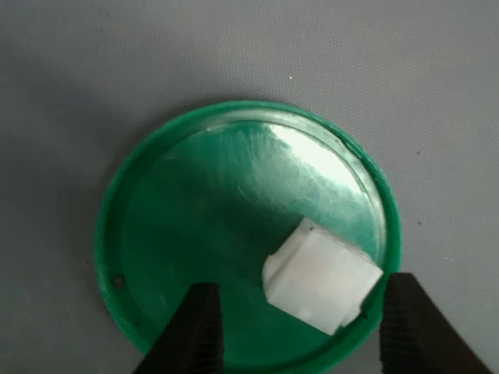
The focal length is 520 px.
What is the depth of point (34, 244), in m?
0.155
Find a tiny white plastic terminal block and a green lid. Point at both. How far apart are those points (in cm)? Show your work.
Tiny white plastic terminal block: pixel (319, 277), depth: about 14.8 cm
Green lid: pixel (216, 188), depth: about 15.5 cm
Offset in the image plane: about 3.9 cm
Depth offset = 15.5 - 14.8 = 0.7 cm
Straight-line distance = sqrt(offset in the image plane^2 + depth offset^2) = sqrt(3.9^2 + 0.7^2) = 4.0 cm
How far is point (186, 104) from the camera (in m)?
0.150
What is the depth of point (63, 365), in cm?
16.4
